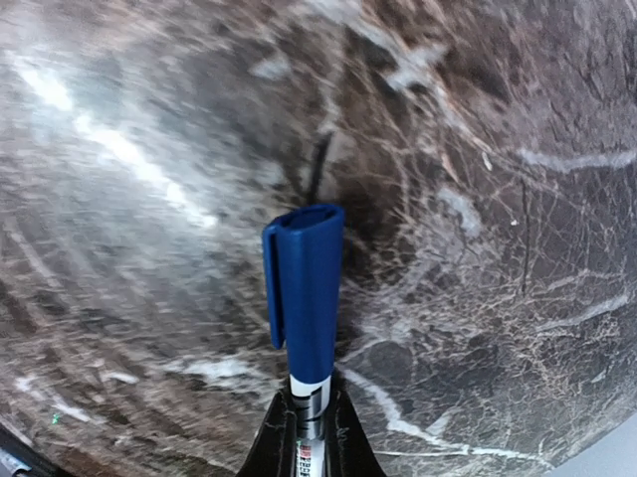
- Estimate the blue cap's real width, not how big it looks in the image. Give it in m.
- 0.014 meters
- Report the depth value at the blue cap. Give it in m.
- 0.056 meters
